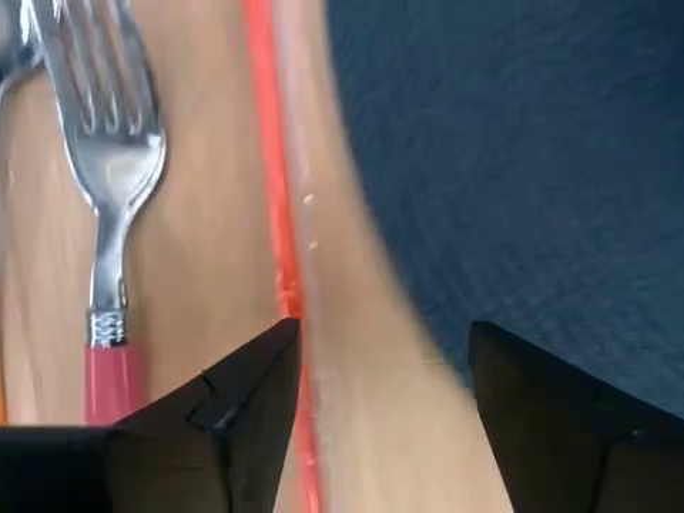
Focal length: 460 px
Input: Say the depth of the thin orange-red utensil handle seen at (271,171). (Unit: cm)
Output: 12.6 centimetres.
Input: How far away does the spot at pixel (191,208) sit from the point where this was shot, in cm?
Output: That's 12.7 centimetres.
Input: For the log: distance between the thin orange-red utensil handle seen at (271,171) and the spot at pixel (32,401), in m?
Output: They're about 0.095 metres apart.
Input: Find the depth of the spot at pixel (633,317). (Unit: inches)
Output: Around 5.0 inches.
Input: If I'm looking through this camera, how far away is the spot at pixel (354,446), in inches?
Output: It's 5.2 inches away.
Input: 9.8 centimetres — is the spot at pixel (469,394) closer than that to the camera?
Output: No
